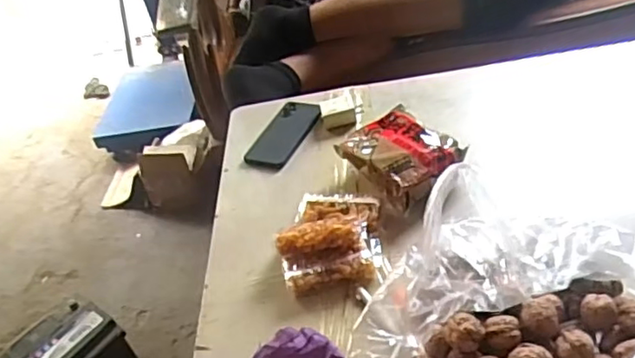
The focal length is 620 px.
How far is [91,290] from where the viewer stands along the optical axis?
1.433 metres

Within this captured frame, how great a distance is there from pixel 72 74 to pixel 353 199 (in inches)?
63.87

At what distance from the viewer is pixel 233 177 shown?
3.086 ft

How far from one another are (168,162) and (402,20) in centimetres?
65.8

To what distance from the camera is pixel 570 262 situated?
530 mm

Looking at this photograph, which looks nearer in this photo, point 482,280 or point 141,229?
point 482,280

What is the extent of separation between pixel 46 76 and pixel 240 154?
4.765ft

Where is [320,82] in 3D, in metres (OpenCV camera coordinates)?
(0.005, -0.186, 1.198)

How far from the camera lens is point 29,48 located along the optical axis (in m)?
2.256

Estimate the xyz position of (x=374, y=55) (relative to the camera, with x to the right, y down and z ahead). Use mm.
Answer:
(115, -248, 1253)

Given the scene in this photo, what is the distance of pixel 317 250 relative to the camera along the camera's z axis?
0.763m

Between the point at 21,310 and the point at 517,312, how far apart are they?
119.9 centimetres

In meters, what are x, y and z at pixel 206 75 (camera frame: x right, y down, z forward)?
(-0.246, -0.228, 1.373)

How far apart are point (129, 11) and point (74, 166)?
0.585 meters

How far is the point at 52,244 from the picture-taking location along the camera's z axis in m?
1.524

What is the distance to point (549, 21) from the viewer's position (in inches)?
51.75

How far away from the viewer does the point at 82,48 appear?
224.6 cm

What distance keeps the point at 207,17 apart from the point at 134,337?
0.747 metres

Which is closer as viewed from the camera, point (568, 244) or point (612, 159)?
point (568, 244)

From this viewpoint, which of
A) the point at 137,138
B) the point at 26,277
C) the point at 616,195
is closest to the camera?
the point at 616,195

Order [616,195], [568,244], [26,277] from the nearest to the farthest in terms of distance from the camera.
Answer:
[568,244], [616,195], [26,277]

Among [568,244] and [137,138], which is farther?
[137,138]

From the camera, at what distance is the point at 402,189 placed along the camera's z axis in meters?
0.798
